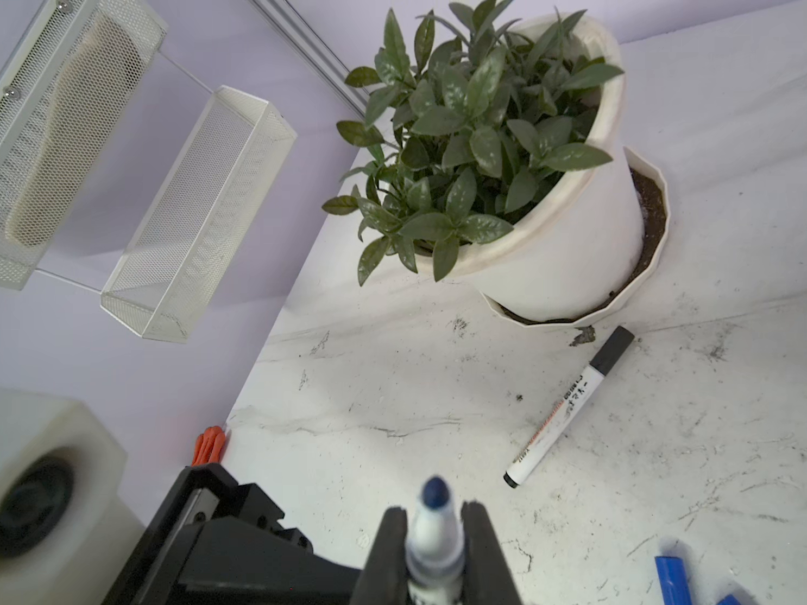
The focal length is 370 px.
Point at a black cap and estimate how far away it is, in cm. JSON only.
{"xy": [620, 340], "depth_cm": 26.0}
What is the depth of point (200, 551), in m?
0.117
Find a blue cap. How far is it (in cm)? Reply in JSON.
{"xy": [667, 564], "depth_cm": 20.4}
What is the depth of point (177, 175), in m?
0.537
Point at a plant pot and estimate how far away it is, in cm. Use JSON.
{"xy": [552, 269], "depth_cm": 22.7}
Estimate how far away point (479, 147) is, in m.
0.164
